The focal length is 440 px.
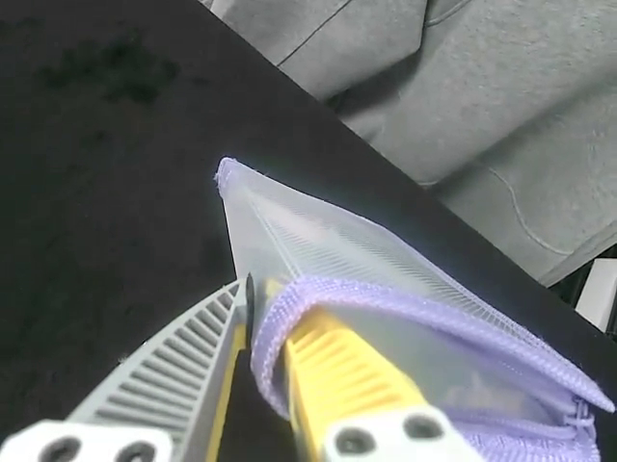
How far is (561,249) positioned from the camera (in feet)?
1.962

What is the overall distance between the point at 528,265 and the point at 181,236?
523mm

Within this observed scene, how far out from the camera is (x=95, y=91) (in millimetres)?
352

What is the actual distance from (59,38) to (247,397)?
1.056 feet

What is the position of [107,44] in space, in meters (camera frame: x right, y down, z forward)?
(-0.161, -0.152, 0.371)

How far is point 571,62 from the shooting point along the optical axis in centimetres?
44.3

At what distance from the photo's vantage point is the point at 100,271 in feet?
0.984

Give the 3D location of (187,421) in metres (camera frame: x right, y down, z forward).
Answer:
(-0.021, 0.037, 0.084)

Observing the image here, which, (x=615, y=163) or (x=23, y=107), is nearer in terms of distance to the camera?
(x=23, y=107)

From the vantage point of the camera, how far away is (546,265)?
2.047 feet

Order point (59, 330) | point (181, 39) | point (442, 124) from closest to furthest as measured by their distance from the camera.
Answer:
point (59, 330) → point (181, 39) → point (442, 124)

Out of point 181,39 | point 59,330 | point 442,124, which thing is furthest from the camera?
point 442,124

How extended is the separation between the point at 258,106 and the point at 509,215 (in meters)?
0.421

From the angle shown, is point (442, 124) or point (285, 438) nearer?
point (285, 438)

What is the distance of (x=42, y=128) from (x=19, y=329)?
149 millimetres

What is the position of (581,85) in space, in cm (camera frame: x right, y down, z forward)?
(29.8, -14.7, 46.1)

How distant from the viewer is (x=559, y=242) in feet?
1.943

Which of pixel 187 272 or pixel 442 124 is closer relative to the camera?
pixel 187 272

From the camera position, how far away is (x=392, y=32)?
1.730 ft

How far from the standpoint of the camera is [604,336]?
390 millimetres

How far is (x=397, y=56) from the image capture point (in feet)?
1.836

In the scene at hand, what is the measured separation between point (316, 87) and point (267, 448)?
0.475 metres

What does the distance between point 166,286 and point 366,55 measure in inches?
15.85
